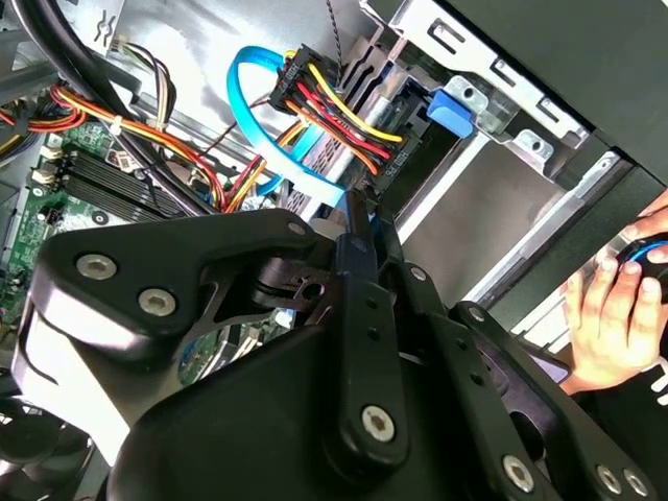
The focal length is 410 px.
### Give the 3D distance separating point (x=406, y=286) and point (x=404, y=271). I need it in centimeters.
0.7 centimeters

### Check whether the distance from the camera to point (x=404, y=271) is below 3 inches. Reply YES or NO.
NO

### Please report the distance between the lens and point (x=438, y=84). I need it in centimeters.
14.6 centimeters

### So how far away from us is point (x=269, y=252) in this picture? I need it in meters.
0.103 meters

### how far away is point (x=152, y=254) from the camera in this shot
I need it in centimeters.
7.9 centimeters

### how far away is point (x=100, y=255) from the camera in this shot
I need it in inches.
2.9 inches

